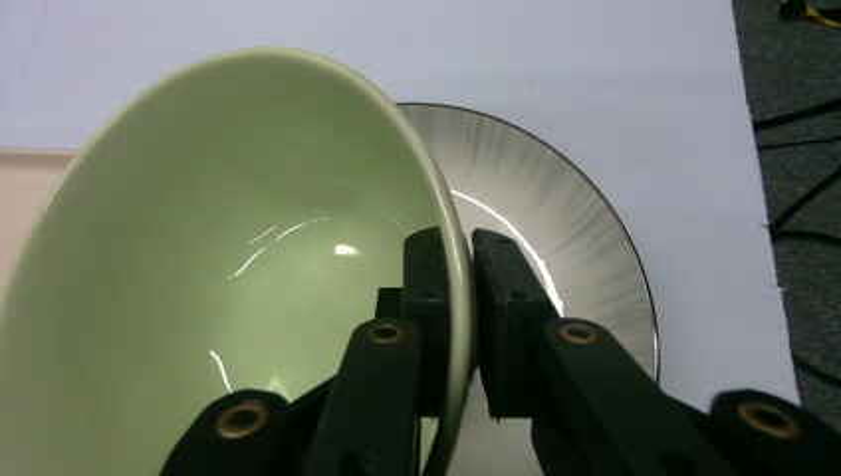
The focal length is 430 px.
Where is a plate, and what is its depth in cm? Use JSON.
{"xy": [554, 217], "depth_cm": 16.0}
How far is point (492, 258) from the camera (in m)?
0.09
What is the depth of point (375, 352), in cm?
6.7
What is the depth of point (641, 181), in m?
0.17
